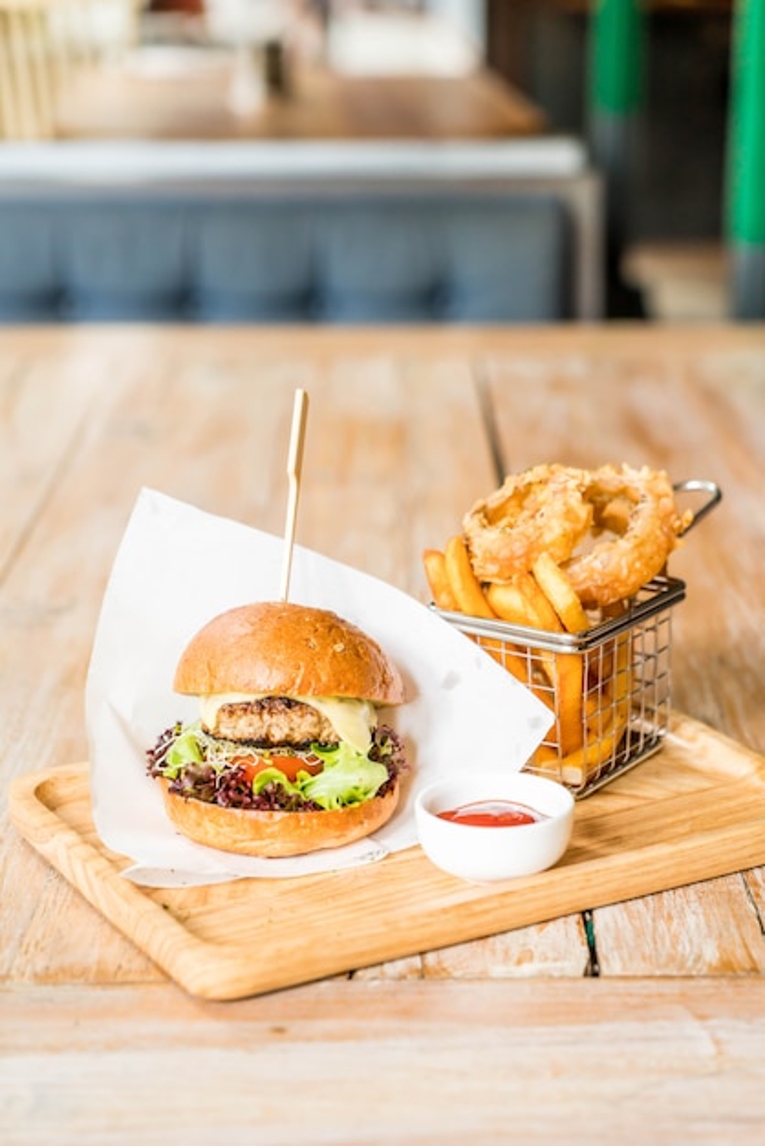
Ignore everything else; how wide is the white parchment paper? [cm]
22.2 cm

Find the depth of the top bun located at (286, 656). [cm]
113.5 cm

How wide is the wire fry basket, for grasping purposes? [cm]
10.9 cm

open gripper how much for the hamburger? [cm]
10.8 cm

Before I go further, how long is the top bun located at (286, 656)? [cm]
9.5 cm

